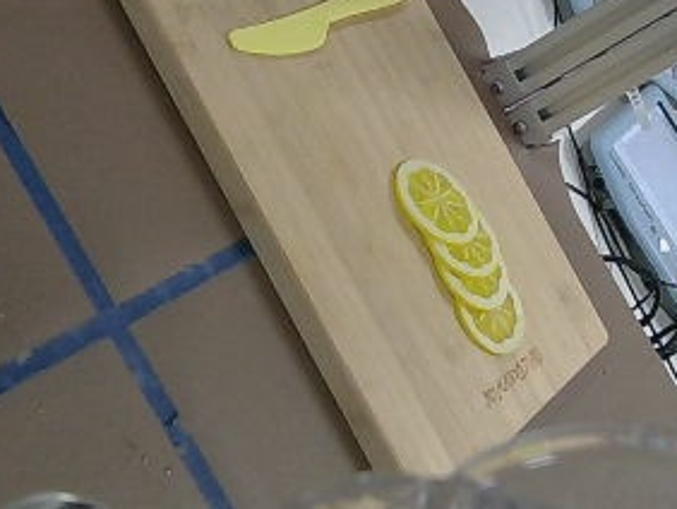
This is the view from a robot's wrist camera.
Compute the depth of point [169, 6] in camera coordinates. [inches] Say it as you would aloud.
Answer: Twenty-two inches.
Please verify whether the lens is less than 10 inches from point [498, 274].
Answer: No.
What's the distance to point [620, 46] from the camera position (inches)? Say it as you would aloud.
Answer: Twenty-eight inches.
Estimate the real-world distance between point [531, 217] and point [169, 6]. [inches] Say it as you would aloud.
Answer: Eleven inches.
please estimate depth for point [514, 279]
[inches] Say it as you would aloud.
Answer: Twenty-seven inches.
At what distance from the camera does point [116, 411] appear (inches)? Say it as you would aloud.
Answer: Nineteen inches.
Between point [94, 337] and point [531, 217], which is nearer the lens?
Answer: Point [94, 337].
